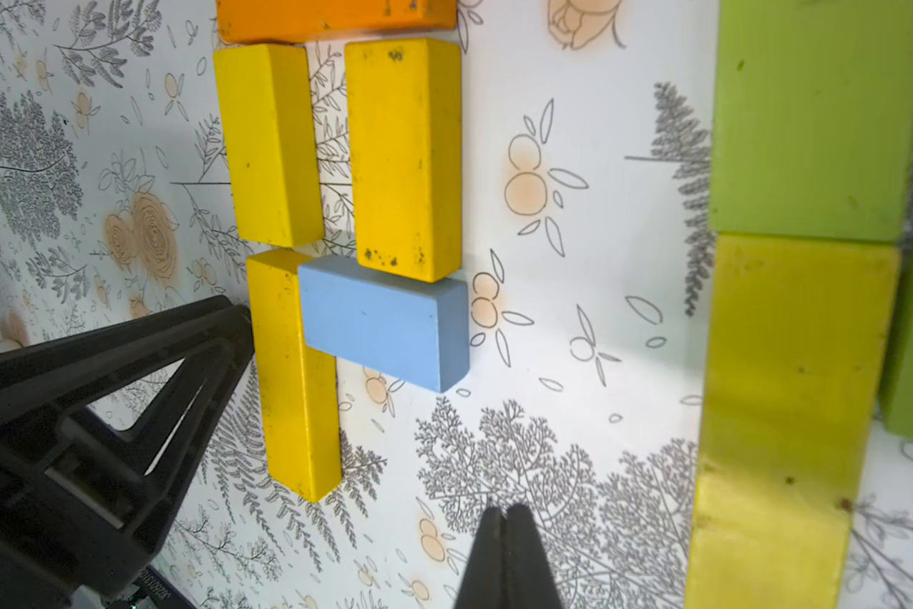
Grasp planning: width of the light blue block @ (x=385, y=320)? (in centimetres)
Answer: 3.0
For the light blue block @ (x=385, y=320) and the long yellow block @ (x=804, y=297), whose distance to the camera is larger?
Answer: light blue block
